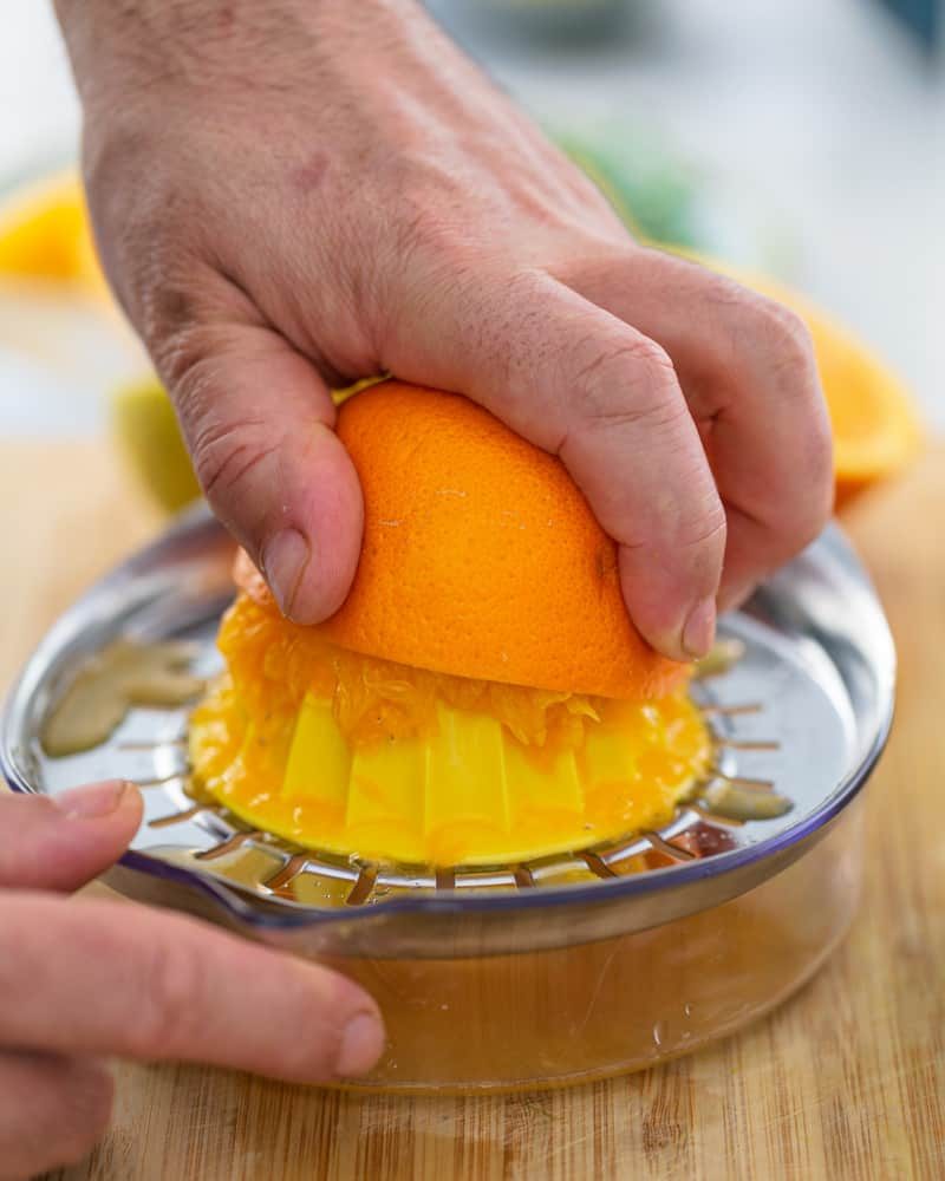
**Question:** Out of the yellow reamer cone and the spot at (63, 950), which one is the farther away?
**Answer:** the yellow reamer cone

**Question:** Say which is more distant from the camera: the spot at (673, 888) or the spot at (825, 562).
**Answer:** the spot at (825, 562)

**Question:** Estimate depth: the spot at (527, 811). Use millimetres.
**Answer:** 348mm

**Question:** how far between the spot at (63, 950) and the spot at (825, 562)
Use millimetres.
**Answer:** 184mm

